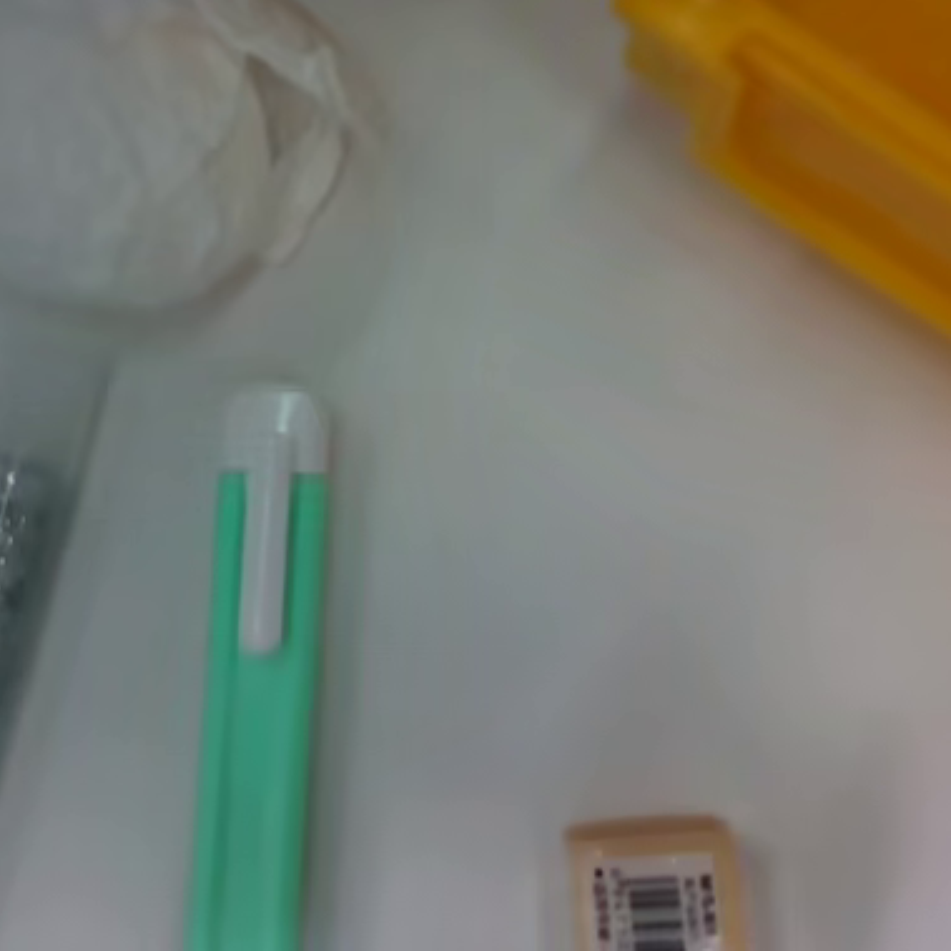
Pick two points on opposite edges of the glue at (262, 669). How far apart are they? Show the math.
Real size: about 1.5 cm
Edge pixels: (210, 666), (317, 674)
Size in the image = sqrt((317 - 210)^2 + (674 - 666)^2) = 107 px
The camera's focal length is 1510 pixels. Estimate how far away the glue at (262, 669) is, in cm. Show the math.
Depth = focal length * real size / size in the image = 1510 * 1.5 / 107 = 21.2 cm
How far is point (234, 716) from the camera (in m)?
0.211
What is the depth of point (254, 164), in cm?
21.4
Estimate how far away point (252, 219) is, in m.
0.216
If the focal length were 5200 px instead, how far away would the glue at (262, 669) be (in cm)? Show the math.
Depth = focal length * real size / size in the image = 5200 * 1.5 / 107 = 72.9 cm
